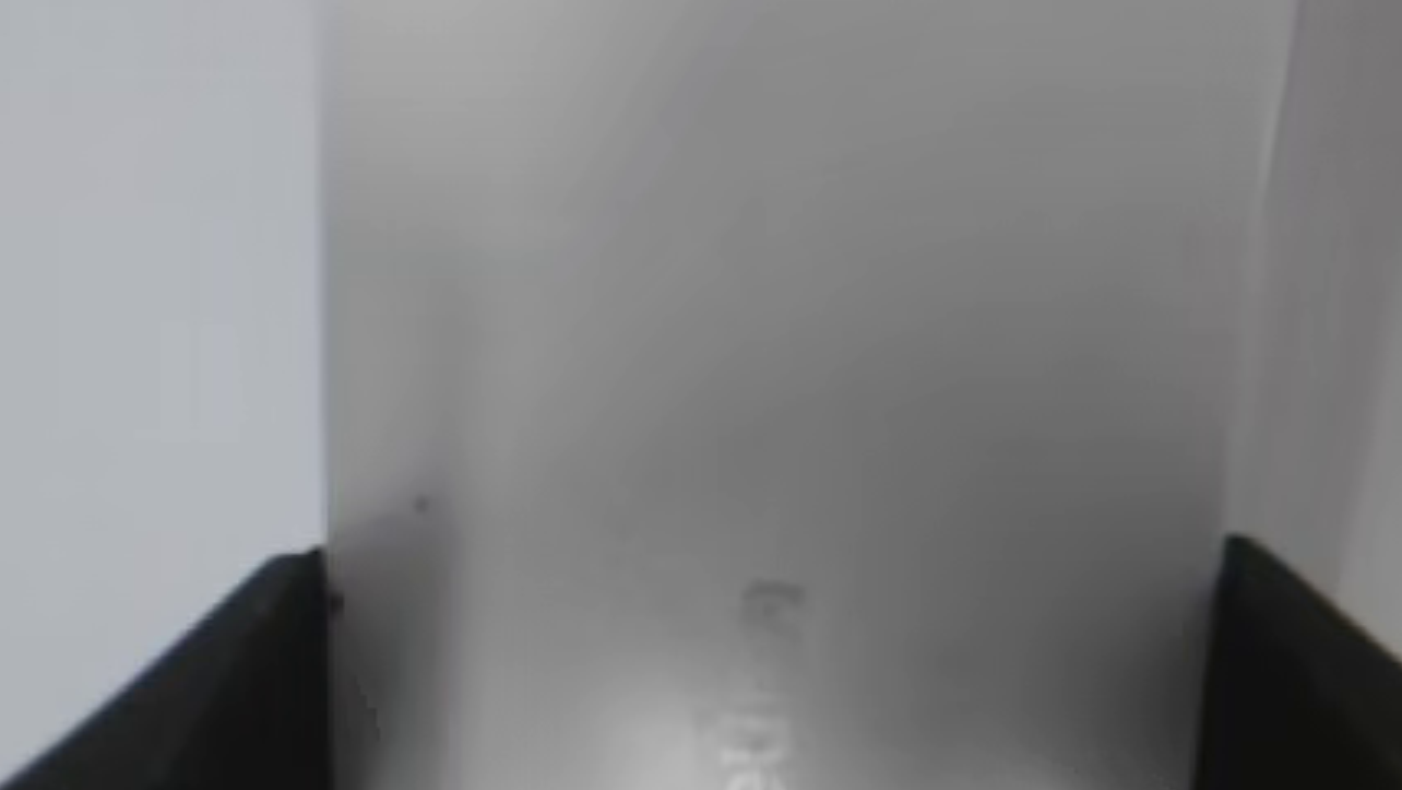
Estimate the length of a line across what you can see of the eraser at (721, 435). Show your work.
Actual span ≈ 6.2 cm
Edge pixels: (330, 432), (1227, 440)
Apparent span = sqrt((1227 - 330)^2 + (440 - 432)^2) = 897 px
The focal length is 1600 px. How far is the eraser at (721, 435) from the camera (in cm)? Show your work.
Depth = focal length * actual span / apparent span = 1600 * 6.2 / 897 = 11.1 cm
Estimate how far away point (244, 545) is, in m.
0.23
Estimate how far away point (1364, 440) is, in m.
0.22
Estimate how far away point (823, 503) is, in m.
0.11
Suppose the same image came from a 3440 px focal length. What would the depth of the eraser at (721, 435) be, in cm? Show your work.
Depth = focal length * actual span / apparent span = 3440 * 6.2 / 897 = 23.8 cm
